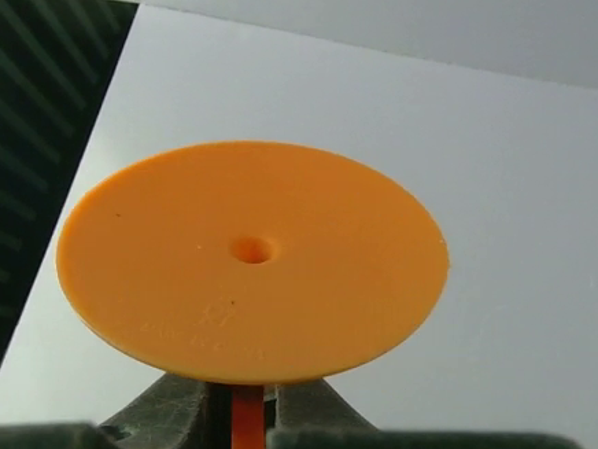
How far apart are the spot at pixel (x=173, y=132) and the spot at pixel (x=14, y=202) in real space, point to point? In cm, please. Answer in JSON. Answer: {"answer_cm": 225.9}
How far off is the spot at pixel (x=4, y=17) from whoever took this picture? In cm, please. Answer in JSON. Answer: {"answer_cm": 237.4}
Is the distance from the camera to the spot at pixel (x=335, y=76) greater than the distance to the spot at pixel (x=377, y=372)? Answer in JSON. Answer: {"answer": true}
I'd like the distance from the camera to the spot at pixel (x=516, y=206). In cm, please. Answer in JSON. Answer: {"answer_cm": 65.8}
The spot at pixel (x=516, y=206) to the spot at pixel (x=217, y=161), how far? In cm, please. Answer in JSON. Answer: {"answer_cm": 60.1}
Quick one: depth of the spot at pixel (x=173, y=132)? In cm, please. Answer in JSON. Answer: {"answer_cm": 72.2}
How far away from the viewer does the spot at pixel (x=14, y=202) sit? In cm, please. Answer in JSON. Answer: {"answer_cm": 260.7}
Measure how far the spot at pixel (x=377, y=372) and the spot at pixel (x=4, y=17) are from each other. In cm, please. Answer in JSON. Answer: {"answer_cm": 249.8}
